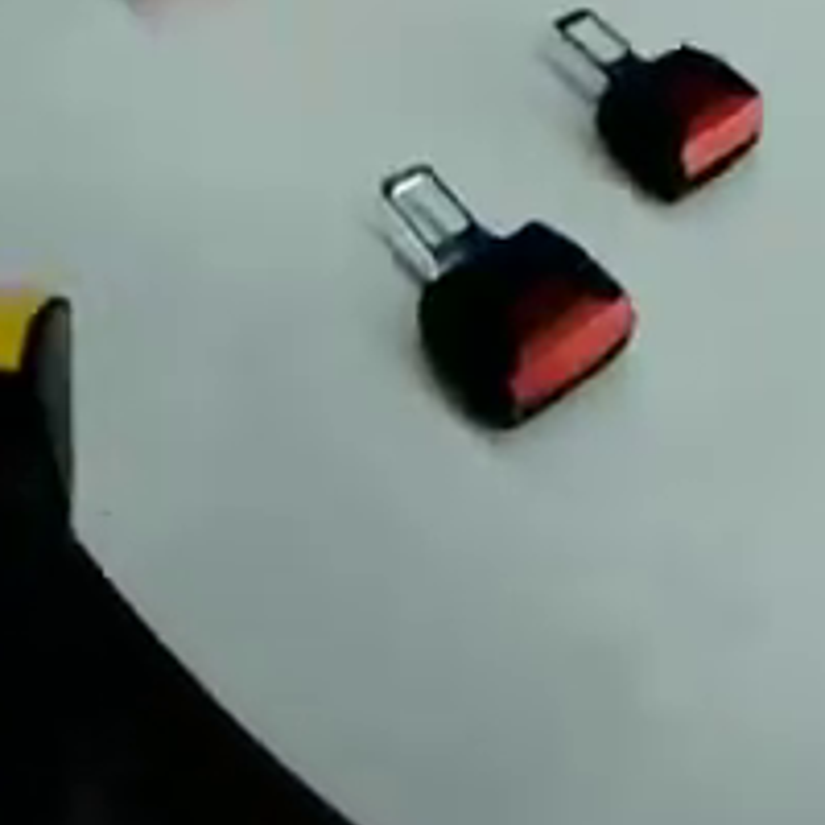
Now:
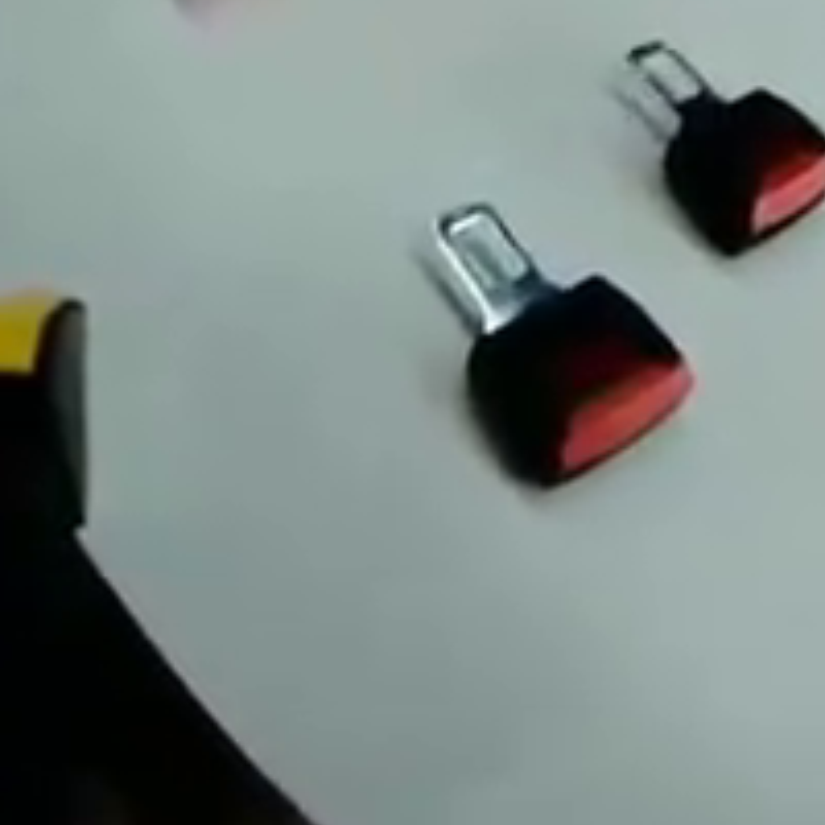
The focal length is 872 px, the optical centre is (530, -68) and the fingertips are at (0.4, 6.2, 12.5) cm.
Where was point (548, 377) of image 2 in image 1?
[496, 321]
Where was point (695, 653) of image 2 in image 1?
[673, 587]
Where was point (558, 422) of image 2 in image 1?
[508, 362]
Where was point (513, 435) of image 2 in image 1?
[465, 379]
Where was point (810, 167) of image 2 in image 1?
[737, 111]
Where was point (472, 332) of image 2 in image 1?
[419, 283]
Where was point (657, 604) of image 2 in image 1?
[628, 539]
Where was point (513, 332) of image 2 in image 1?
[458, 280]
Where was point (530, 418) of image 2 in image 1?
[480, 361]
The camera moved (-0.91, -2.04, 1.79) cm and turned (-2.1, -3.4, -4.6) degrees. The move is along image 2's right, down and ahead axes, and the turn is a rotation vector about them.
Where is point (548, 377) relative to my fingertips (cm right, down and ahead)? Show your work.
Match in image 1: (496, 321)
Lens distortion: too large to triangulate
Depth by eye: about 20.5 cm
Right of the camera: about 0.5 cm
Down from the camera: about 11.5 cm
Offset = (right, down, depth) - fingertips = (0.5, 11.5, 20.5) - (0.4, 6.2, 12.5) = (0.1, 5.3, 8.0) cm
Between the fingers? no
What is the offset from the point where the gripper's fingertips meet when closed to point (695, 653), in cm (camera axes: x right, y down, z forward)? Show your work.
Match in image 1: (673, 587)
Lens distortion: too large to triangulate
Depth by eye: about 16.7 cm
Right of the camera: about 4.3 cm
Down from the camera: about 18.9 cm
Offset = (right, down, depth) - fingertips = (4.3, 18.9, 16.7) - (0.4, 6.2, 12.5) = (3.9, 12.7, 4.2) cm
Between the fingers? no
